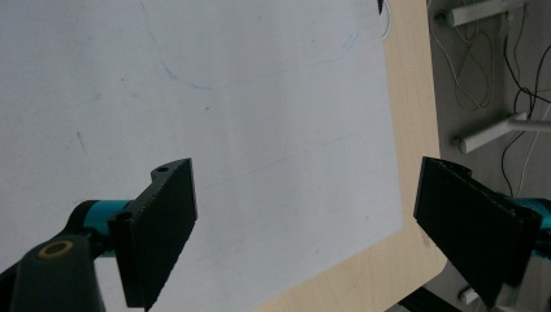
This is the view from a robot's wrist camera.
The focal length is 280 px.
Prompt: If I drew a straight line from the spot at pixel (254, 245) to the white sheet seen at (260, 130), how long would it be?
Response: approximately 10.0 cm

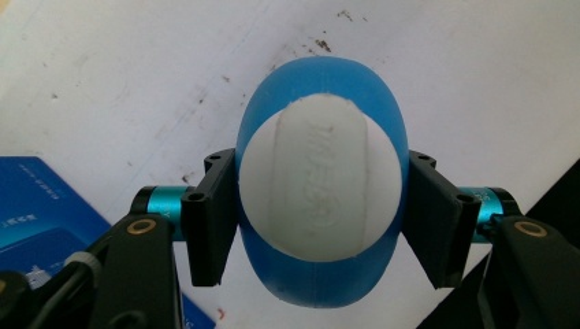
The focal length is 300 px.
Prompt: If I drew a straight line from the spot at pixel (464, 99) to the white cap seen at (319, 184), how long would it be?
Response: approximately 24.9 cm

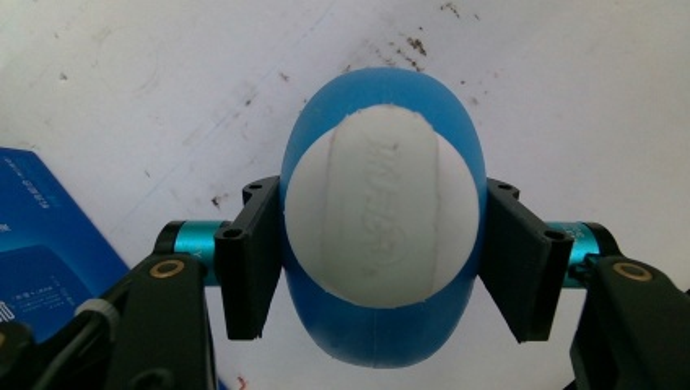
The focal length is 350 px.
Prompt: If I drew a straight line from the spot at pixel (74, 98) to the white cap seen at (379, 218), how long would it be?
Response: approximately 30.2 cm

